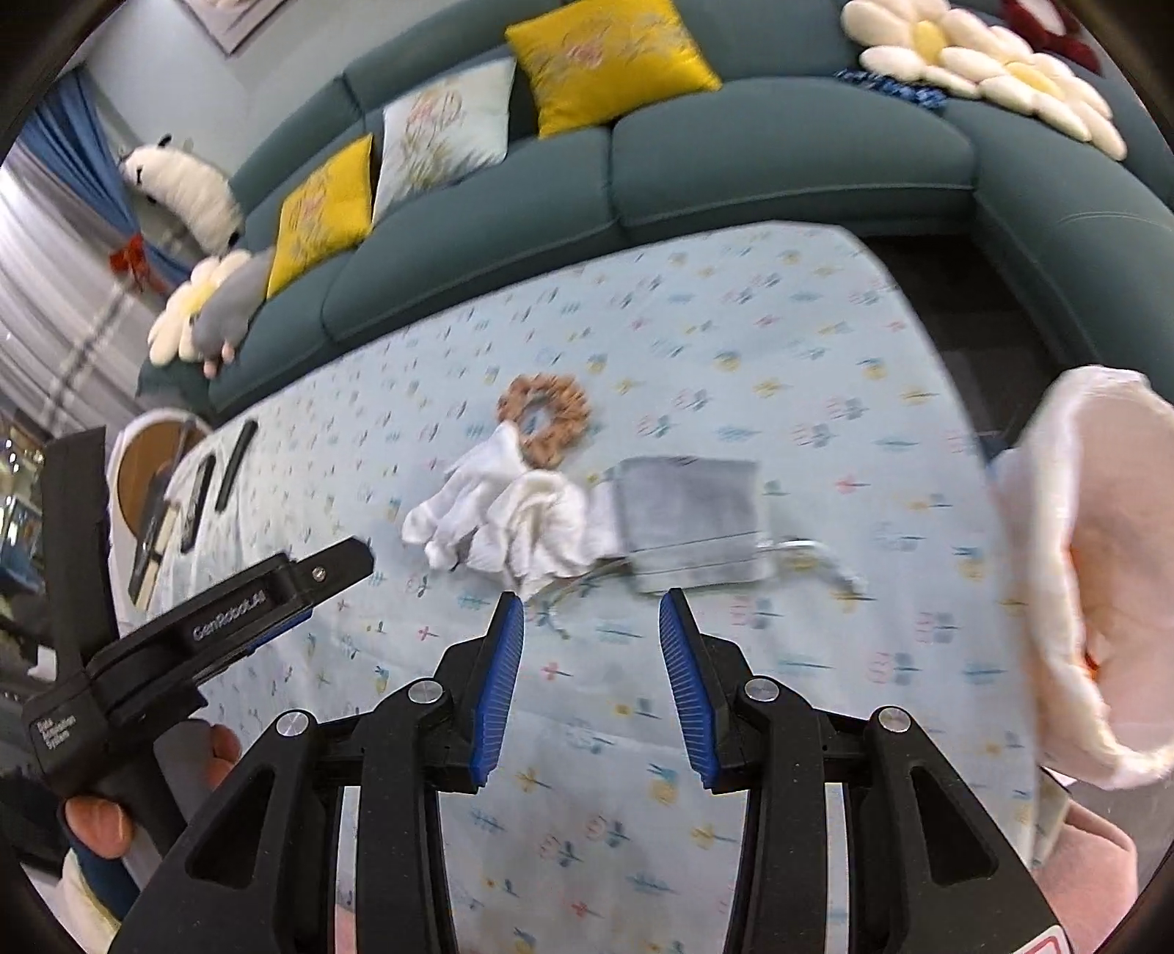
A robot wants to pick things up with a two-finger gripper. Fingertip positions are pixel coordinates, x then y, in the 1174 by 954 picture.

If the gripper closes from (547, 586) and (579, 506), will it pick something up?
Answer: No

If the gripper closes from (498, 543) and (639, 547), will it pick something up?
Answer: No

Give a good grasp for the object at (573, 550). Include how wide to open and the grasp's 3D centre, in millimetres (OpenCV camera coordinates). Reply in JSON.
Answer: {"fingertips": [[537, 619], [593, 476]], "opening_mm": 90, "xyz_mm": [-14, 29, 257]}

